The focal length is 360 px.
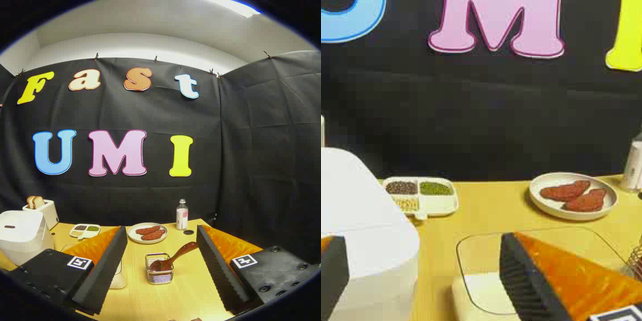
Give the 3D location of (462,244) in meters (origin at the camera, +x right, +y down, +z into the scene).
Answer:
(-0.021, 0.125, 0.446)

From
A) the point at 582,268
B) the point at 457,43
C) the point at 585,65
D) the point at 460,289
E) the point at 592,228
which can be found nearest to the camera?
the point at 582,268

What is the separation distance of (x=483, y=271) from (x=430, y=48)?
56.4 cm

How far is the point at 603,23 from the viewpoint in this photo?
84.3 centimetres

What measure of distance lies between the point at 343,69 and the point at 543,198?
0.56 m

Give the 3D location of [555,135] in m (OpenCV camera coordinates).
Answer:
(0.203, -0.069, 0.945)

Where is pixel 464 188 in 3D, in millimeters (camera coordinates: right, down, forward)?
(-38, 75, 815)

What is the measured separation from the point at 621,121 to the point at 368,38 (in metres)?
0.75

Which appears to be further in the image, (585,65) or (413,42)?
(585,65)

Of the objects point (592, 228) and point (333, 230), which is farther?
point (592, 228)

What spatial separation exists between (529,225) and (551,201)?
103mm

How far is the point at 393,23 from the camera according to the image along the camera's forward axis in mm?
720

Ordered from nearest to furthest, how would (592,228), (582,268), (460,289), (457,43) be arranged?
(582,268) < (460,289) < (592,228) < (457,43)

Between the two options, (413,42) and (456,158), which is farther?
(456,158)

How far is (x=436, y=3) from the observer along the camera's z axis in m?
0.72

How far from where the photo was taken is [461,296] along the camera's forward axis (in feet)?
1.43

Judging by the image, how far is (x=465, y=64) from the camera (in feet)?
2.64

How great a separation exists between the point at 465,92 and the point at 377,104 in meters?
0.21

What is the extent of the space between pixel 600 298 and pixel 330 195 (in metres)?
0.34

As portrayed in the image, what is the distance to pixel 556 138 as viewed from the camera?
3.112 ft

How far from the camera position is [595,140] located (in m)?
0.99

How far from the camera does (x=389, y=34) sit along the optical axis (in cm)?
72.9

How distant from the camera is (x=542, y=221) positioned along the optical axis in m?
0.71
